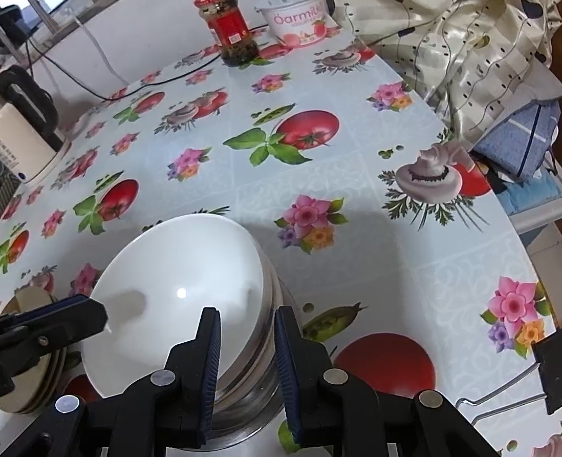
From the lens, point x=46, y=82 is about 23 inches away.
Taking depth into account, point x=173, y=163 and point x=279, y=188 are 6 inches apart.
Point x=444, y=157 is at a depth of 10 inches.
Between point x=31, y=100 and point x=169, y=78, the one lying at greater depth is point x=169, y=78.
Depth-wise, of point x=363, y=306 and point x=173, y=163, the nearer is point x=363, y=306.
